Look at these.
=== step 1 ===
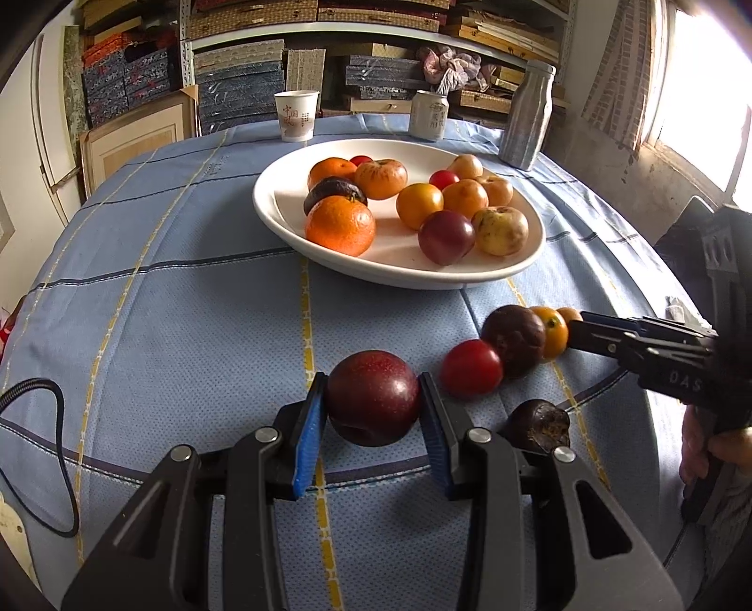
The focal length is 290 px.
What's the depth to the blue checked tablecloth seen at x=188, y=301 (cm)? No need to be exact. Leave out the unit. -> 17
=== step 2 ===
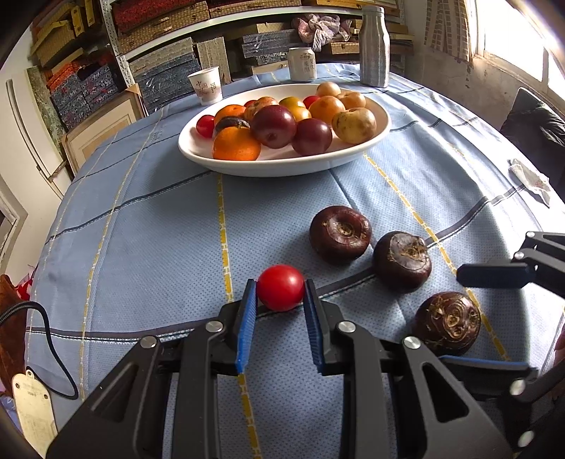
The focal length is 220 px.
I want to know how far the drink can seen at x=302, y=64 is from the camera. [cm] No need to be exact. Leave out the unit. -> 38
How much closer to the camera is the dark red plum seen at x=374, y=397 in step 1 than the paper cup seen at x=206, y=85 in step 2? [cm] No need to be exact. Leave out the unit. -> 27
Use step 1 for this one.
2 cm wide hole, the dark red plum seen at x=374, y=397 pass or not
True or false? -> False.
